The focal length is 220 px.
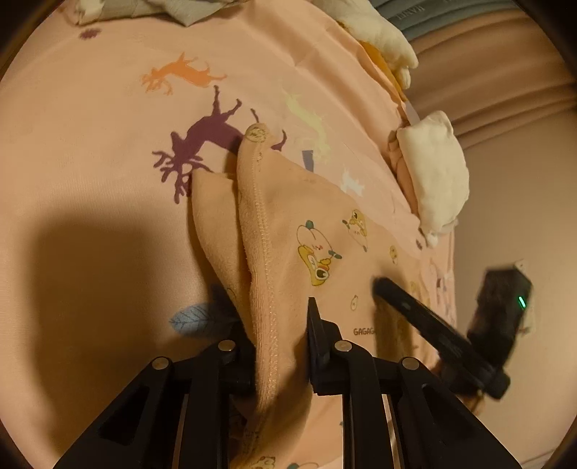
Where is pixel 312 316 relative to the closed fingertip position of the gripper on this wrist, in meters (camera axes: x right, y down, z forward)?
(0.012, -0.001, -0.028)

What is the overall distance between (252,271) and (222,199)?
0.04 meters

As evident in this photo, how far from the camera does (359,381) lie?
0.06m

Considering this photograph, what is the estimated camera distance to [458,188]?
0.40 meters

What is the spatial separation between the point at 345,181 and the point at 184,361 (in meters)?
0.22

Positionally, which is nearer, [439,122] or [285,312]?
[285,312]

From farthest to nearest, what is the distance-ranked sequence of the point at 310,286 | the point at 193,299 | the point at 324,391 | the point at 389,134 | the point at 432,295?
the point at 432,295 > the point at 389,134 > the point at 310,286 > the point at 193,299 > the point at 324,391

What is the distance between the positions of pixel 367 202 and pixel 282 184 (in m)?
0.15

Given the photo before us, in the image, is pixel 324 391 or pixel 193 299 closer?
pixel 324 391

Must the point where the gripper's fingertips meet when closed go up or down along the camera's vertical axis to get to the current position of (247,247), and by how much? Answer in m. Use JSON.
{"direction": "up", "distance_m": 0.034}

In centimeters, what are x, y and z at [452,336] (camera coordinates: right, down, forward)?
(14.3, 7.8, 14.1)

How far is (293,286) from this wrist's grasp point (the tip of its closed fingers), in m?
0.02

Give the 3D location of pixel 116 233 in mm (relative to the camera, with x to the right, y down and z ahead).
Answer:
(-73, -5, 73)

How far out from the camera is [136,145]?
0.278 ft

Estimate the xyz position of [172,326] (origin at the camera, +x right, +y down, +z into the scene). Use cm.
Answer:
(-5.0, 3.5, 8.3)

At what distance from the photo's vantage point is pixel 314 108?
0.770ft

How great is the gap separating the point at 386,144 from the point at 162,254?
43.1cm

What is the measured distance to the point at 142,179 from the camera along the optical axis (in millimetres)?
85

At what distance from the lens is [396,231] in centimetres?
31.5

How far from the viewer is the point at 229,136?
0.13 metres

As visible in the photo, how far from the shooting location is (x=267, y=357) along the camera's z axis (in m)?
0.08

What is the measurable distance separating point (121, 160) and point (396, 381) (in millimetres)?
151

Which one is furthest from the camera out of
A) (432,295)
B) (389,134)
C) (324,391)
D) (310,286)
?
(432,295)

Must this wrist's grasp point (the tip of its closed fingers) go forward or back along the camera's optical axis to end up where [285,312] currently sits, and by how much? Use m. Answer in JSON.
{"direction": "back", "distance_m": 0.029}

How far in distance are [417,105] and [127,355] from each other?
4.673ft

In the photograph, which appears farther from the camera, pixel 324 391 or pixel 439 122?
pixel 439 122

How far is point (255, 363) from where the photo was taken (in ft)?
0.25
